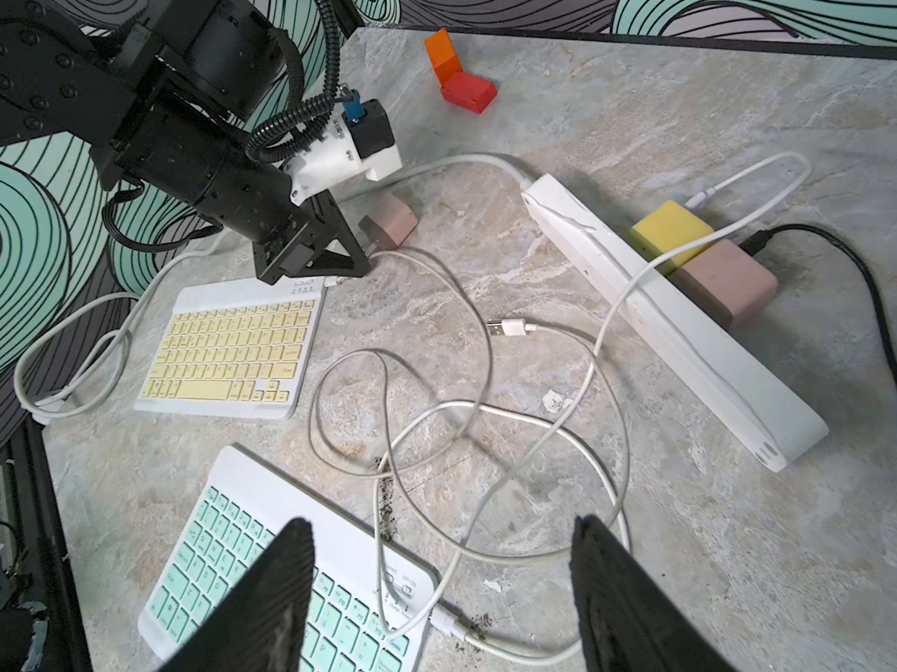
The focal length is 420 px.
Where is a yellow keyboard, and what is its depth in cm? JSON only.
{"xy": [235, 347], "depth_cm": 45.2}
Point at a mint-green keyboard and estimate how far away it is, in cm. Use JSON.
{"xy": [213, 533], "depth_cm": 36.2}
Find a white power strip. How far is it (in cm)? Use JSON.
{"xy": [666, 307], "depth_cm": 24.0}
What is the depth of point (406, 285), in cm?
38.0
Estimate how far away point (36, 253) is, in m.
0.540
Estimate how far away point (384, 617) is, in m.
0.273
